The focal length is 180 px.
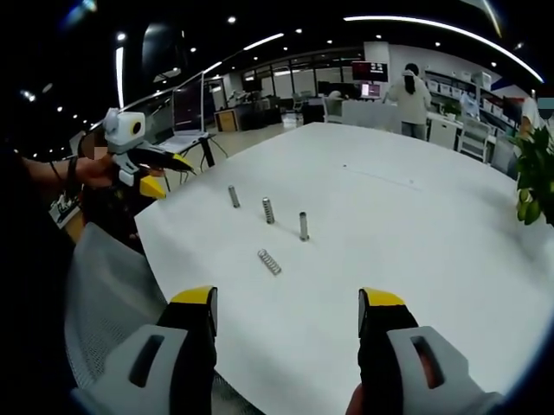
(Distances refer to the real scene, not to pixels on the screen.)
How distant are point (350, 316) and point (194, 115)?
73.6cm

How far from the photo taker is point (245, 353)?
0.179 m

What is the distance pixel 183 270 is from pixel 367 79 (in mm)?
3557

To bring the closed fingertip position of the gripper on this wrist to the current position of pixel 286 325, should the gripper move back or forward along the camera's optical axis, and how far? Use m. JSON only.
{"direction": "forward", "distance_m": 0.082}

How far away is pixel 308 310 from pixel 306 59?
6378 mm

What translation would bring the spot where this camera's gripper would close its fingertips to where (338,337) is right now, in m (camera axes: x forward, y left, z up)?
(0.057, -0.063, -0.096)

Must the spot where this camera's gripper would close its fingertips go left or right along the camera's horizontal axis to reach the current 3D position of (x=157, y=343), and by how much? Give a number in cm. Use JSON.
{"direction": "left", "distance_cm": 5.4}

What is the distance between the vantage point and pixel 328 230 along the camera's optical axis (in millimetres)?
336

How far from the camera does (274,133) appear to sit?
3973mm

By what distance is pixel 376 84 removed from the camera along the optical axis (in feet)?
7.552

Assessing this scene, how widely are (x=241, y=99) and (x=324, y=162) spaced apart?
5.356 meters

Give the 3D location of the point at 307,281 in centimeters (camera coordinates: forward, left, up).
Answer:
(25.9, -3.5, -10.5)

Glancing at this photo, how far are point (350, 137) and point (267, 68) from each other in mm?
5885

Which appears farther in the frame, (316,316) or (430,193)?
(430,193)

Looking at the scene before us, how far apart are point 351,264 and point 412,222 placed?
176 millimetres

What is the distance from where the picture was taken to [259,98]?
15.454ft

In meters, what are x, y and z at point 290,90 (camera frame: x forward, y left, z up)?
(4.949, -0.200, 3.874)

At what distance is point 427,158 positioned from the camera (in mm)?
552

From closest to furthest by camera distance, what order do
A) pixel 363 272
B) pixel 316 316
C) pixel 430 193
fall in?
1. pixel 316 316
2. pixel 363 272
3. pixel 430 193

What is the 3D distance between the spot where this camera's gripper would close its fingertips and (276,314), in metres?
0.126

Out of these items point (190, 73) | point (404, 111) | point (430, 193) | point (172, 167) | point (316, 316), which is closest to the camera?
point (316, 316)

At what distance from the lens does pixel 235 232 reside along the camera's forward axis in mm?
368

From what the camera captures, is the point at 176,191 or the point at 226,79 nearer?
the point at 176,191

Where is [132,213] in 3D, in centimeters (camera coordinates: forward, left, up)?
(80.2, 88.2, -1.5)

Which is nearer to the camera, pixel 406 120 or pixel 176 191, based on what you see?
pixel 176 191

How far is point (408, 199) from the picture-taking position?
0.374 m

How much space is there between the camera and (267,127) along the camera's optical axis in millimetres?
4704
